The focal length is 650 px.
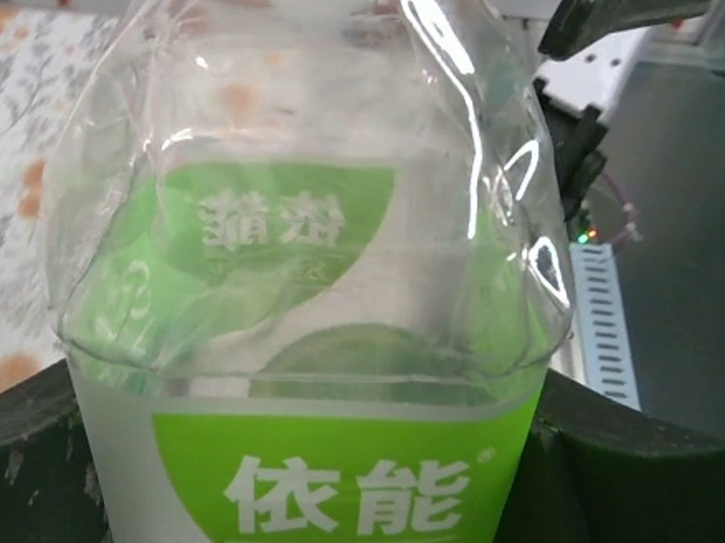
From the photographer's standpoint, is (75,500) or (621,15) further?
(621,15)

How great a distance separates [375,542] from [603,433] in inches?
1.08

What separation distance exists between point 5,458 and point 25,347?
0.523 m

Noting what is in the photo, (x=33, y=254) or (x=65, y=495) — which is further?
(x=33, y=254)

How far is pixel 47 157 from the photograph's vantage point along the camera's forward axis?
627mm

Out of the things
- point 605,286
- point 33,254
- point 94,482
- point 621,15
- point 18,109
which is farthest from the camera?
point 18,109

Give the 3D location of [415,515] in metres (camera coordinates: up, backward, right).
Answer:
(-0.025, -0.069, 0.005)

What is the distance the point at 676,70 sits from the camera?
78.9cm

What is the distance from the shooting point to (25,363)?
0.512m

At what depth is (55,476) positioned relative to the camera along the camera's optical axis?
2.79 inches

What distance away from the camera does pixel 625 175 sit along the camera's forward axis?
69.0 centimetres

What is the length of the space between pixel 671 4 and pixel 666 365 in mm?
484

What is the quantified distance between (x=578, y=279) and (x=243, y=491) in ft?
1.912

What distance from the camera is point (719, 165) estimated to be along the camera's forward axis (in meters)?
0.709

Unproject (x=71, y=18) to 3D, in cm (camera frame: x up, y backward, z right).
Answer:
(31.1, -74.5, -35.7)

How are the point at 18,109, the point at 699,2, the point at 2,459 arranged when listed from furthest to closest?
1. the point at 18,109
2. the point at 699,2
3. the point at 2,459

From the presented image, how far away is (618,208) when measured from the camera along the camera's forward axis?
2.181ft

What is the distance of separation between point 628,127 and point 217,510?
0.752 m

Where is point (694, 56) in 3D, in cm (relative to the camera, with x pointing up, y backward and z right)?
(26.1, -80.2, 40.1)

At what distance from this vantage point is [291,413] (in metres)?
0.063

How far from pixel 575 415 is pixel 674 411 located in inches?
20.83

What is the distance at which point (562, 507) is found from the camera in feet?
0.219

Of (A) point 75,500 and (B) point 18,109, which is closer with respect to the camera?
(A) point 75,500
